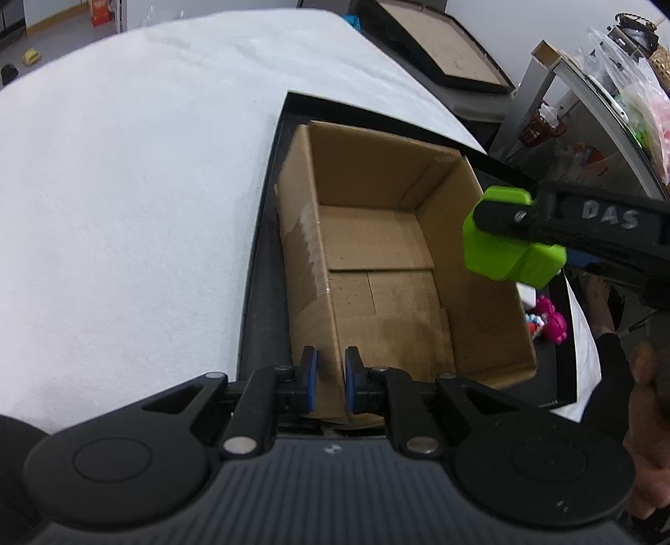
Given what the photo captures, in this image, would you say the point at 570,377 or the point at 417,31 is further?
the point at 417,31

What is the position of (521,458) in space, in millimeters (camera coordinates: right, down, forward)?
(40, 37, 48)

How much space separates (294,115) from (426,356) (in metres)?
0.30

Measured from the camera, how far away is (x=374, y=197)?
28.0 centimetres

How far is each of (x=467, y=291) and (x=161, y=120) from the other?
37.0 centimetres

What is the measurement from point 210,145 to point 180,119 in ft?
0.21

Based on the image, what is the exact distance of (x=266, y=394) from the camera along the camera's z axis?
84mm

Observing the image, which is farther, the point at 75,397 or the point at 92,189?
the point at 92,189

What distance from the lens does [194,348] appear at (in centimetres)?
21.4

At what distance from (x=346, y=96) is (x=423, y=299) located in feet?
1.02

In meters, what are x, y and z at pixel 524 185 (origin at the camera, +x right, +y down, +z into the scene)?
(0.311, -0.153, 0.417)

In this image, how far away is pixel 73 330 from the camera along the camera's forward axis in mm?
184

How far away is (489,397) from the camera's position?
79 mm

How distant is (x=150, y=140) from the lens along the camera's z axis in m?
0.27

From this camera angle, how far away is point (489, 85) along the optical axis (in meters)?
0.60

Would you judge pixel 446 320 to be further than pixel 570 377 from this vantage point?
No

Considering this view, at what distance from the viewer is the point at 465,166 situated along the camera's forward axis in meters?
0.24

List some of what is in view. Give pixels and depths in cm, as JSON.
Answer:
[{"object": "white tabletop", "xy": [126, 189], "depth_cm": 24.4}, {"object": "cardboard box", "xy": [377, 260], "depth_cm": 27.2}]
